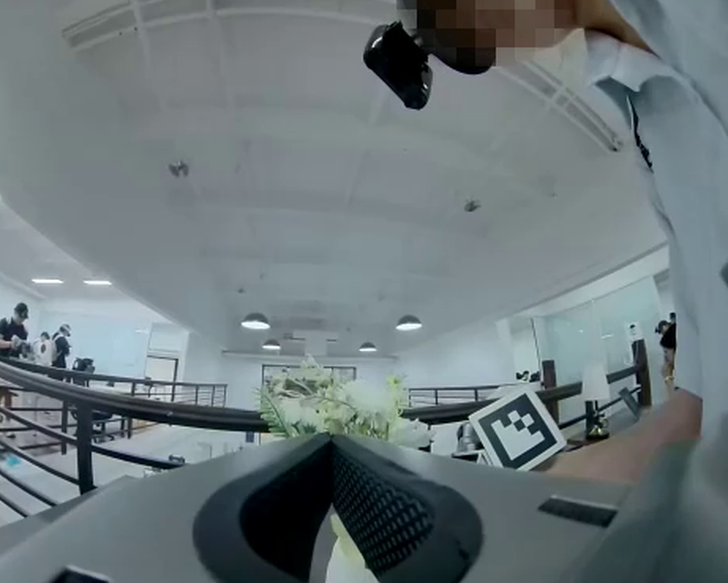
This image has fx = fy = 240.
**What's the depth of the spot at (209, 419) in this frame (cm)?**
67.0 cm

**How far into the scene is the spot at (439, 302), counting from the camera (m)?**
5.919 m

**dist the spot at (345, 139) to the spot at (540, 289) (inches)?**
143.5 in

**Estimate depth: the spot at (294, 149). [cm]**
262.7 cm

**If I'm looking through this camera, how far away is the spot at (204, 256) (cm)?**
429.1 cm

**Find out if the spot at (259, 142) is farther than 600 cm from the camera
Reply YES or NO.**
NO

